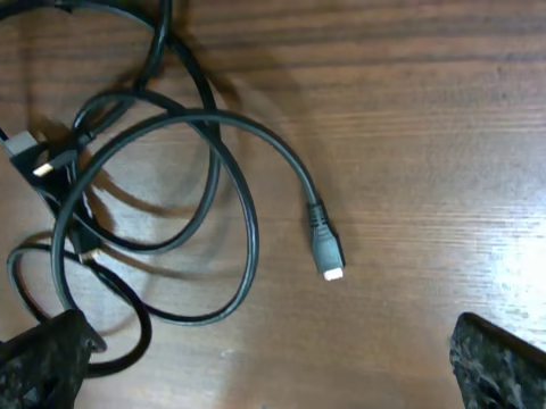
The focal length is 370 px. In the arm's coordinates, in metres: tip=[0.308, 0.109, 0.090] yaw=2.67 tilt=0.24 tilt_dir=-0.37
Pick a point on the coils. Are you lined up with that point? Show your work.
Coils: pixel (137, 194)
Spot straight below the gripper: (318, 190)
Offset right in the image: about -0.105 m
Offset up in the image: about -0.018 m
Image right, in the arm's axes = (cos(yaw), sin(yaw)) = (cos(2.67), sin(2.67)) = (-0.891, 0.454)
Image up, in the arm's axes = (-sin(yaw), cos(yaw)) = (-0.454, -0.891)
Move = offset right * image right + offset up * image up = -0.105 * (-0.891, 0.454) + (-0.018) * (-0.454, -0.891) = (0.102, -0.032) m
Target = tip + move = (0.308, 0.109) + (0.102, -0.032) = (0.410, 0.077) m
Distance to move = sqrt(0.102^2 + (-0.032)^2) = 0.107 m
Lined up (within 0.02 m)? 0.107 >= 0.02, so no
